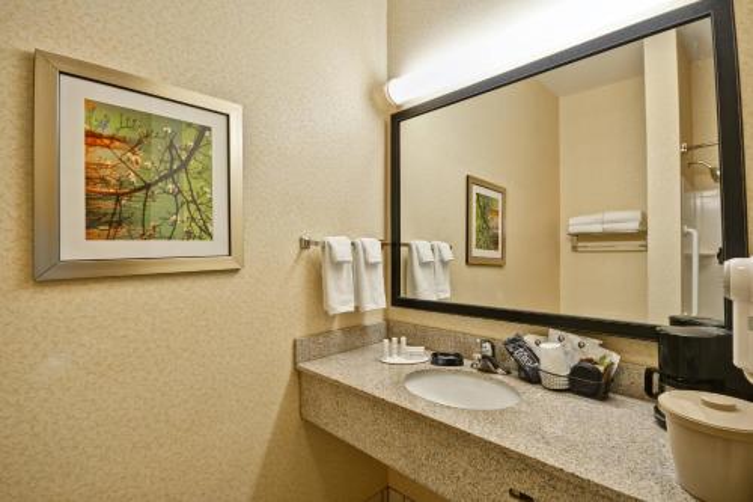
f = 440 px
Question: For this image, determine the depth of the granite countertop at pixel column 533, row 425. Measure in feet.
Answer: The camera is 3.7 ft from the granite countertop at pixel column 533, row 425.

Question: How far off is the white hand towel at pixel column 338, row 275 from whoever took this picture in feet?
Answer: 5.5 ft, roughly.

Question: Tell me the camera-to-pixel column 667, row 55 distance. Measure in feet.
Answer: Somewhere near 4.2 ft.

